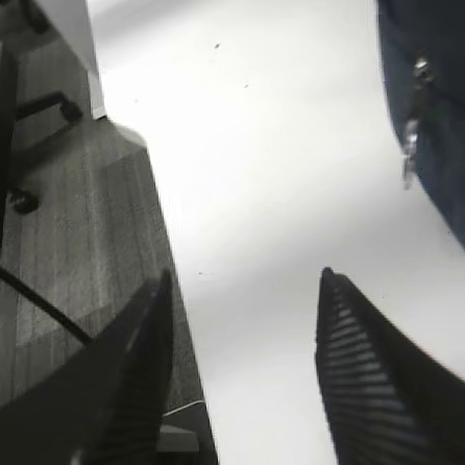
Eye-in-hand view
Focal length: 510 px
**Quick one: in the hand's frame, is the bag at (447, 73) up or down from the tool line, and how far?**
Up by 0.043 meters.

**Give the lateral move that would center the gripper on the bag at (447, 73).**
Right by 0.061 meters.

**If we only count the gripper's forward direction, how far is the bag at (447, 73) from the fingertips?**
Roughly 0.053 meters.

